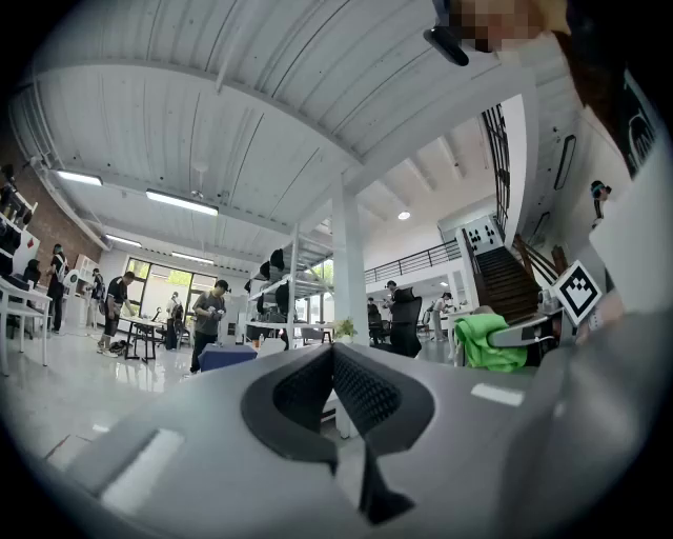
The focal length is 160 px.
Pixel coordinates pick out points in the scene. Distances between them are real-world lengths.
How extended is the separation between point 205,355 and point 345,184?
267.8 centimetres

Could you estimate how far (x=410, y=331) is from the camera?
1.49m

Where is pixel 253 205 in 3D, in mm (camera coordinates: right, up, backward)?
(-1354, 1071, -2553)

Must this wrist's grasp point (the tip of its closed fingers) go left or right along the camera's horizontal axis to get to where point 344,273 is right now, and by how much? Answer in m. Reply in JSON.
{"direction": "right", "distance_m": 0.127}

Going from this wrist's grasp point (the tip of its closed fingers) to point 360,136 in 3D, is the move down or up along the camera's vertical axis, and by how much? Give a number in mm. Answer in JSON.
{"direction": "up", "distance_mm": 1573}

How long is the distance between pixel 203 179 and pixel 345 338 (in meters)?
2.83

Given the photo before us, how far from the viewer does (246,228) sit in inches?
126.11

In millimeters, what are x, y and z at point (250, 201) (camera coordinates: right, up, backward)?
(-1366, 1109, -2447)

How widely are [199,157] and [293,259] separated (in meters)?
1.97

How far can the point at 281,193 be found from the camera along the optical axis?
2.34 meters

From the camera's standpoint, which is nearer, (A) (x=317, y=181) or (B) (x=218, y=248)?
(A) (x=317, y=181)

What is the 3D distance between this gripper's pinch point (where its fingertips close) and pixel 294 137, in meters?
2.12

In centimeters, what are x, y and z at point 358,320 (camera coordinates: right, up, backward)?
(25.0, -49.4, -138.0)

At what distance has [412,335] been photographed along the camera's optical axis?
4.831 ft

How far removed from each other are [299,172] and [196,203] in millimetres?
1587

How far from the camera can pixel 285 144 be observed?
1587 mm

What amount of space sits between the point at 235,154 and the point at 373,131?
67.71 inches

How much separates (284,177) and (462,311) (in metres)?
3.51

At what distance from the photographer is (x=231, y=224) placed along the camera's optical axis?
302.1cm

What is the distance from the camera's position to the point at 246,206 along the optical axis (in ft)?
8.39

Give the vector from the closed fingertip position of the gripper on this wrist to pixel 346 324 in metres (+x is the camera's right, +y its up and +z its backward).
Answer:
(0.093, -0.316, -0.850)

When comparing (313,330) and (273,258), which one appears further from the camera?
(313,330)

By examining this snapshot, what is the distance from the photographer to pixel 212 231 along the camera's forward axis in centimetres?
313.2

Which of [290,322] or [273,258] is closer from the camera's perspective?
[290,322]

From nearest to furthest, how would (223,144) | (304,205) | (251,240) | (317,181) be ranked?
(223,144) → (317,181) → (304,205) → (251,240)

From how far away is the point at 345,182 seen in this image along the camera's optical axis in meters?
1.95

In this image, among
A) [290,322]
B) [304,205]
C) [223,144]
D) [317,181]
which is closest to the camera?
[290,322]
